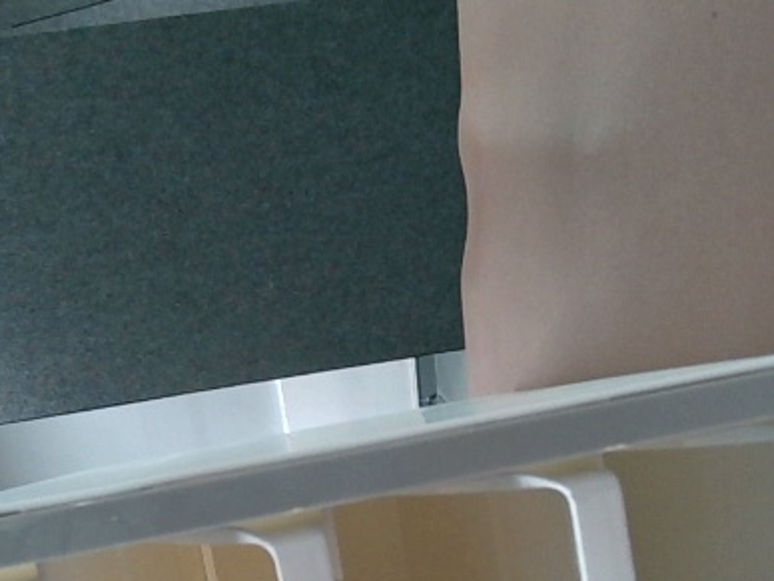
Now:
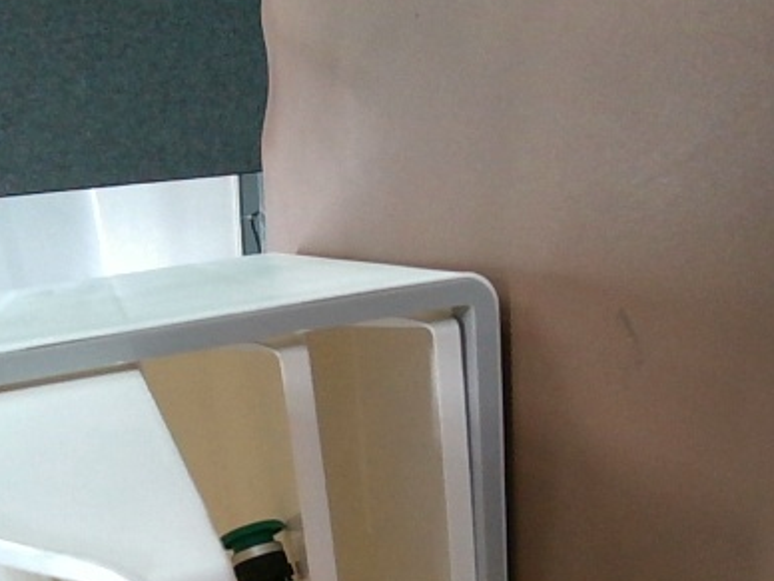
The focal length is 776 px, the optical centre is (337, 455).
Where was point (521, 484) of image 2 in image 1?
out of view
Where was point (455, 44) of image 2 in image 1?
out of view
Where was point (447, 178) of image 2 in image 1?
out of view
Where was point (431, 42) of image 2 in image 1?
[749, 35]
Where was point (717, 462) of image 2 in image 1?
out of view
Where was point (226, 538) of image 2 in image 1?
out of view
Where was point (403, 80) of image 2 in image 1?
[691, 115]
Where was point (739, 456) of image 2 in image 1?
out of view
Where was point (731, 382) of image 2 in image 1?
out of view
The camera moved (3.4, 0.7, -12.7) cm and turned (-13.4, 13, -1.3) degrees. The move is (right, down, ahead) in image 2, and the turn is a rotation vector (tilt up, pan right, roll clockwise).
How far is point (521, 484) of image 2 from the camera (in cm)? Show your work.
In image 1: out of view, so can't triangulate
Depth ≈ 33.8 cm
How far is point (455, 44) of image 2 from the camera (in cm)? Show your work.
In image 1: out of view, so can't triangulate
Depth ≈ 32.4 cm
